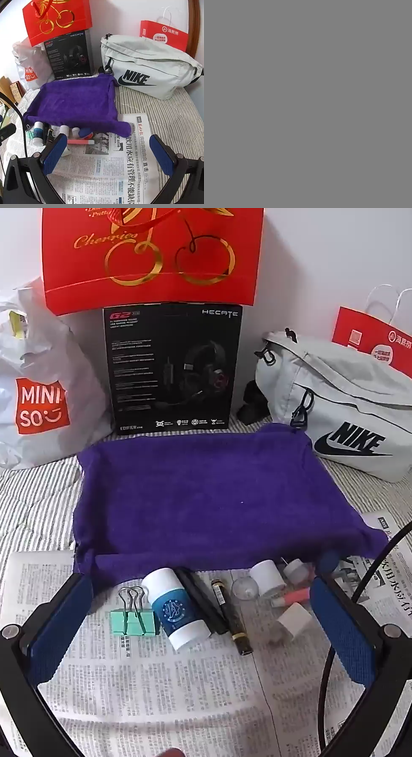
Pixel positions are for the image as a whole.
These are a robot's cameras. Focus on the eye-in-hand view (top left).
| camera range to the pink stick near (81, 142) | 228 mm |
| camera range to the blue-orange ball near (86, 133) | 226 mm |
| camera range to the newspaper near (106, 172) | 174 mm |
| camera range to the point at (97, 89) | 379 mm |
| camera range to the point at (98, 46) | 442 mm |
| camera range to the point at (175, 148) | 186 mm |
